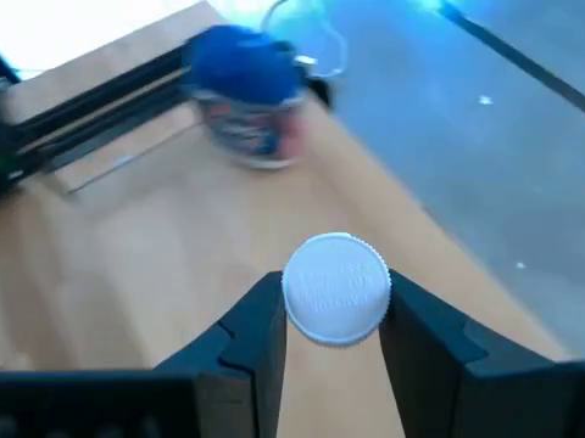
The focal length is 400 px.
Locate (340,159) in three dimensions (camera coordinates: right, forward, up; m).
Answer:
(0.035, 0.285, 0.043)

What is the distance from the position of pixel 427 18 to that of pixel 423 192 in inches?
38.28

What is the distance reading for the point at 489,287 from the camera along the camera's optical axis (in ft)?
0.76

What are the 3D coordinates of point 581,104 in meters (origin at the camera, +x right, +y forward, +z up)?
(1.126, 1.510, 0.449)

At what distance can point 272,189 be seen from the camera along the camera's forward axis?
10.95 inches

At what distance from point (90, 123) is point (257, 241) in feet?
1.26

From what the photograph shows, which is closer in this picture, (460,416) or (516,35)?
(460,416)

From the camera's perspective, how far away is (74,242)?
450mm

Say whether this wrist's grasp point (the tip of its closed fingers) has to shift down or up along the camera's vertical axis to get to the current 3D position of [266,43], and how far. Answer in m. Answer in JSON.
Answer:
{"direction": "up", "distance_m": 0.119}

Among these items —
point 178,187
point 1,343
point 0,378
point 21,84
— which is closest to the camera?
point 0,378

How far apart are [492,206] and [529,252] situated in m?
0.19

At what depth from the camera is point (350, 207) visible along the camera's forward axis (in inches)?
10.47

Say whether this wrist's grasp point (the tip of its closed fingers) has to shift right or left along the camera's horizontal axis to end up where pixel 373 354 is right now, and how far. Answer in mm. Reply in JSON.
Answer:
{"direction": "right", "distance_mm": 33}

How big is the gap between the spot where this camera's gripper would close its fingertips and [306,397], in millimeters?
130

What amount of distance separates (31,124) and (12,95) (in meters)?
0.10

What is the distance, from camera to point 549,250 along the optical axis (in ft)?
4.08

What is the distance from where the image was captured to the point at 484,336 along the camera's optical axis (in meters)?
0.07

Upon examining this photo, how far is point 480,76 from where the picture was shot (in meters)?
1.63

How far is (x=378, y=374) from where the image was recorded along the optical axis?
8.47 inches

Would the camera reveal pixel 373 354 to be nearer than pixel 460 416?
No

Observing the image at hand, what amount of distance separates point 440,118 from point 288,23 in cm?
90.5

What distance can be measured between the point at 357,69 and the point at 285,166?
159.6 cm

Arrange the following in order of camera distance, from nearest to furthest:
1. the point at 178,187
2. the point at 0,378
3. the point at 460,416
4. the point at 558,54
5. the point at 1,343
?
the point at 0,378 < the point at 460,416 < the point at 178,187 < the point at 1,343 < the point at 558,54

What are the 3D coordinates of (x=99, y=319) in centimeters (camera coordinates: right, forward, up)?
(-19.7, 40.3, -10.2)

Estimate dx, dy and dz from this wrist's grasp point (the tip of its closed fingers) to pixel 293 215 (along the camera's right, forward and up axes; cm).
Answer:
(-1.1, 15.8, 2.1)

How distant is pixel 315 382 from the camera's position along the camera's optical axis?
216 mm
